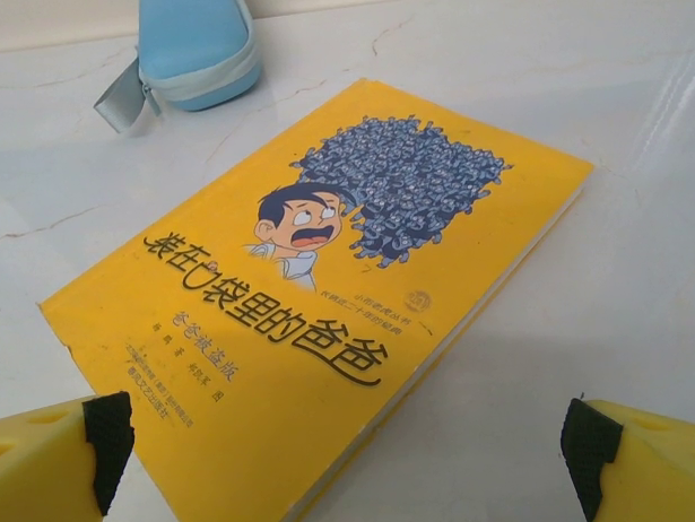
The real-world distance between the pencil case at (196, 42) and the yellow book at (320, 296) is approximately 19 cm.
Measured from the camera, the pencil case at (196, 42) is 27 cm away.
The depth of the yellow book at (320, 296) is 17 cm.
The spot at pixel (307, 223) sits 20 cm from the camera.
